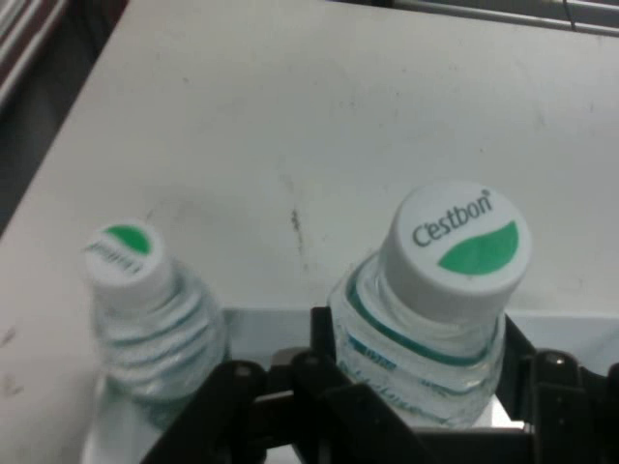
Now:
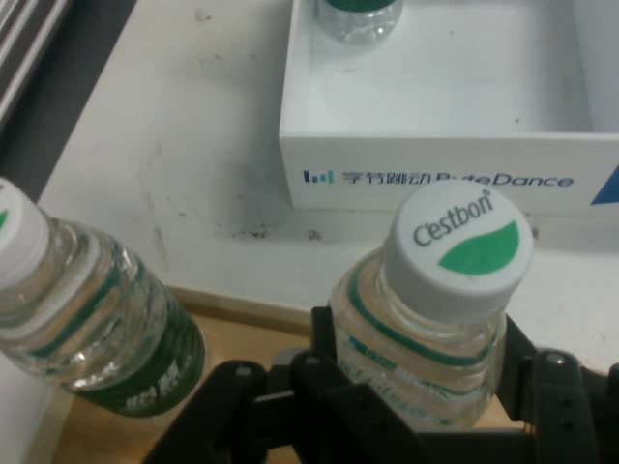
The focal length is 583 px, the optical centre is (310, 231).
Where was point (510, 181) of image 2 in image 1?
out of view
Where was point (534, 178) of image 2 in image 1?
out of view
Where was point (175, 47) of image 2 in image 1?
out of view
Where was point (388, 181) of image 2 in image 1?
out of view
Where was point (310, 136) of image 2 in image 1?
out of view
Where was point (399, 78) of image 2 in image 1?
out of view
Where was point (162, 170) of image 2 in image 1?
out of view
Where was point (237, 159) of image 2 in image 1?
out of view
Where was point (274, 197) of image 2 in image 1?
out of view
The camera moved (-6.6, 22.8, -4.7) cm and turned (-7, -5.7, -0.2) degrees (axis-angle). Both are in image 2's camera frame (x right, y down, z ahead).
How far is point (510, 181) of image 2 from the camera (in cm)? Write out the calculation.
Match in image 1: out of view, so can't triangulate
Depth by eye ≈ 32.7 cm
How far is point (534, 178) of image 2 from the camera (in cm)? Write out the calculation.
Match in image 1: out of view, so can't triangulate
Depth by eye ≈ 32.2 cm
